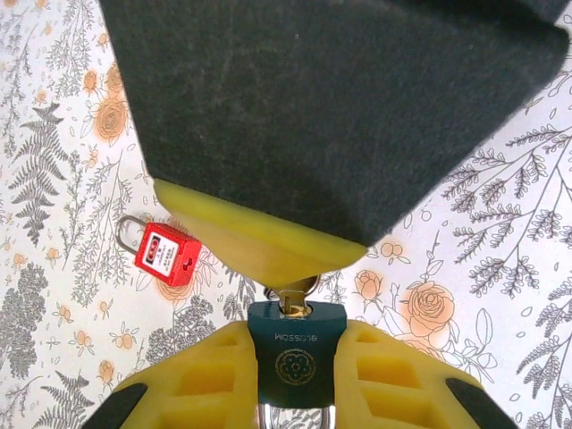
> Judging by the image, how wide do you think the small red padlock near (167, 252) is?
about 4 cm
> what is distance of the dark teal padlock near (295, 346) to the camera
about 8 cm
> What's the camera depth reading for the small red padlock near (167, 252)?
about 27 cm
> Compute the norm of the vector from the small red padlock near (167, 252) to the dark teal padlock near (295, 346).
about 21 cm
